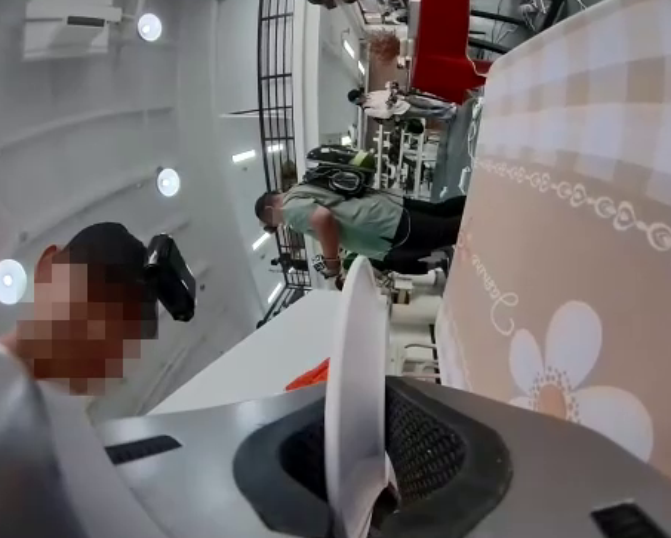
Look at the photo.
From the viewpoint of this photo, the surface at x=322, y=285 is 6.24 meters away.
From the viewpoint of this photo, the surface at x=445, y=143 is 3.20 meters away.
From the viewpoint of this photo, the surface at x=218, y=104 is 4.55 meters away.
